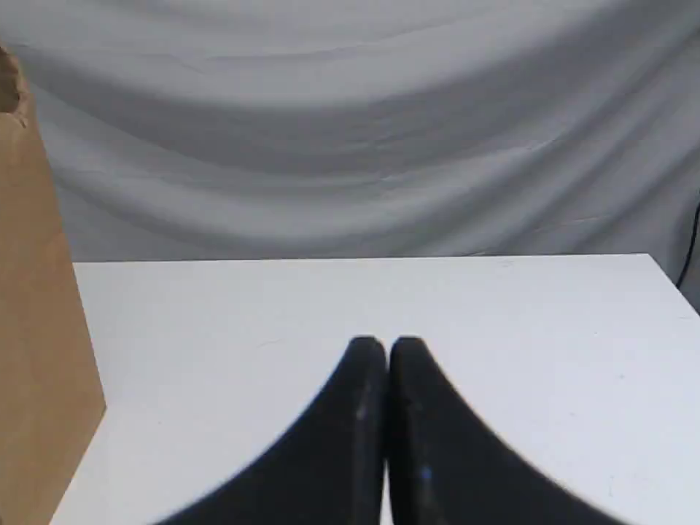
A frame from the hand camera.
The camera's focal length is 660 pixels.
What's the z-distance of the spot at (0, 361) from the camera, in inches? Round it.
Approx. 14 inches.
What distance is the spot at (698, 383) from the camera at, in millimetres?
Approx. 489 millimetres.
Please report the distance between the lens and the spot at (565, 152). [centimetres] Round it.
Approx. 124 centimetres.
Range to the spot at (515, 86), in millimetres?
Approx. 1156 millimetres.
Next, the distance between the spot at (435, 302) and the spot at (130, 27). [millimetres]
Approx. 898 millimetres.
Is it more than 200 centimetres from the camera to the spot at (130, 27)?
No.
